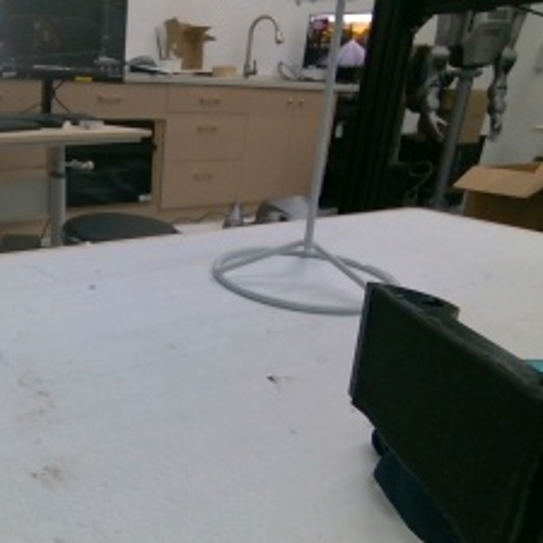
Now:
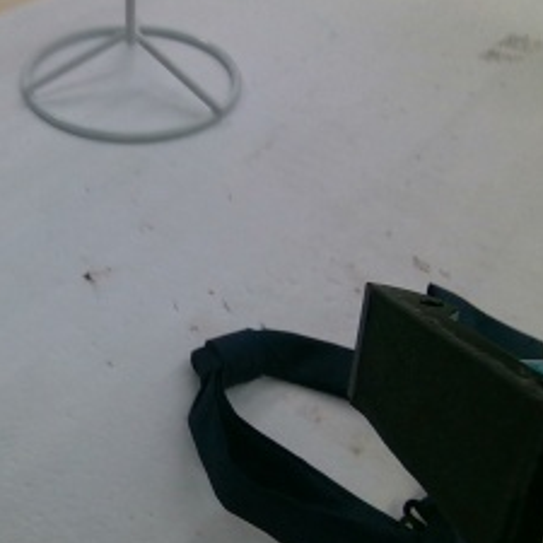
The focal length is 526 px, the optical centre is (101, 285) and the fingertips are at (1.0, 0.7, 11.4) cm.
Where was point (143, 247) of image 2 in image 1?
[320, 370]
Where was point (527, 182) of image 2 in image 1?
out of view
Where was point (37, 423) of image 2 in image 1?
[227, 456]
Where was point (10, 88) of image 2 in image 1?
[204, 271]
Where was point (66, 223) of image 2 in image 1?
[251, 346]
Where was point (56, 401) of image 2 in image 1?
[245, 446]
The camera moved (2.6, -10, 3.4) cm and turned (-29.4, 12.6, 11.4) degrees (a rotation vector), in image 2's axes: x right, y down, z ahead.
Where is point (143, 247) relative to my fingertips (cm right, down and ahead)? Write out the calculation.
Same point in image 1: (320, 370)
Lens distortion: small
Without the rotation = (320, 370) rotated by (29.4, -12.6, -11.4) degrees = (187, 60)
Shift in y = 60 - 247 = -187 px
Pixels from centre = 60 - 285 = -225 px
Depth = (focal length × move down - pixels from centre × move ahead) / shift = (526 × (-10) - (-225) × 3.4) / (-187) = (-5260 - (-765)) / (-187) = -4495 / (-187) = 24.0 cm
Right of the camera = (x - centre x) × depth / focal length = (143 - 101) × 24.0 / 526 = 1.9 cm
Down from the camera = (y - centre y) × depth / focal length = (247 - 285) × 24.0 / 526 = -1.7 cm
From the fingertips = (right, down, depth) - fingertips = (1.9, -1.7, 24.0) - (1.0, 0.7, 11.4) = (0.9, -2.4, 12.6) cm
Between the fingers? no
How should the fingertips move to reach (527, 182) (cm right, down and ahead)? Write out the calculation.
Same point in image 1: out of view, so can't triangulate
Estimated depth ≈ 26.8 cm
Right of the camera ≈ 22.0 cm
Down from the camera ≈ -5.3 cm
From the fingertips = (right, down, depth) - fingertips = (22.0, -5.3, 26.8) - (1.0, 0.7, 11.4) = (21.0, -6.0, 15.4) cm
Between the fingers? no
